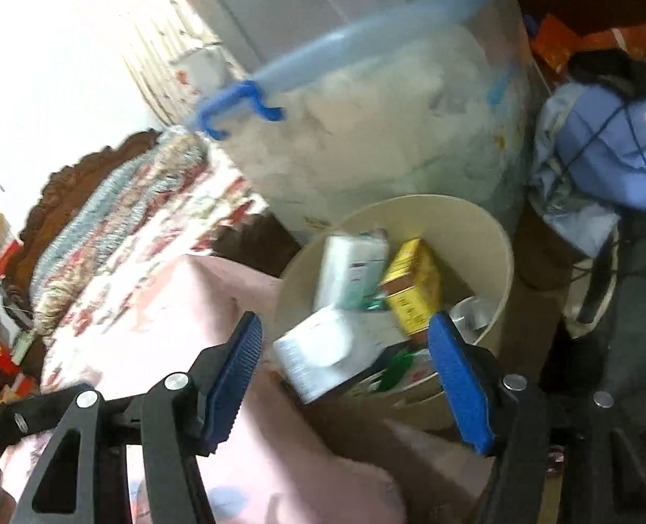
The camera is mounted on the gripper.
Prompt: Point (405, 467) is how far from the white pack located at (350, 272) in centimeters? Round it. Just the number.
Response: 25

Prompt: Is it the white pack located at (350, 272) or the milk carton located at (323, 356) that's farther from the camera?
Response: white pack

Prompt: Which of these is closer to the viewer: point (110, 134) or point (461, 210)?
Response: point (461, 210)

Prompt: Tell me how far into the scene point (573, 336) sits, measured from the camera. [centimeters] Round it. Just the number.
Response: 33

Prompt: Is the separation between the yellow box located at (413, 286) and the camera under 10 cm?
Response: no

